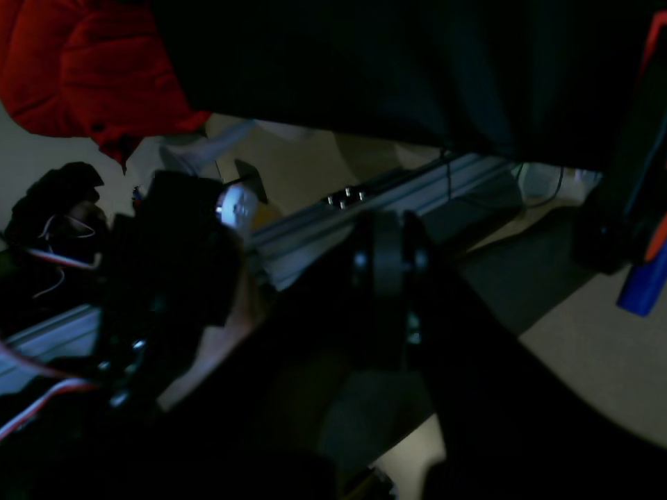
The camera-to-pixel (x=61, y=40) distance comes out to 905mm.
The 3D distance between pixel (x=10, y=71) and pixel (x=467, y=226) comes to 1082mm.
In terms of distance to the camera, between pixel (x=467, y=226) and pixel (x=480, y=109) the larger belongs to pixel (x=467, y=226).
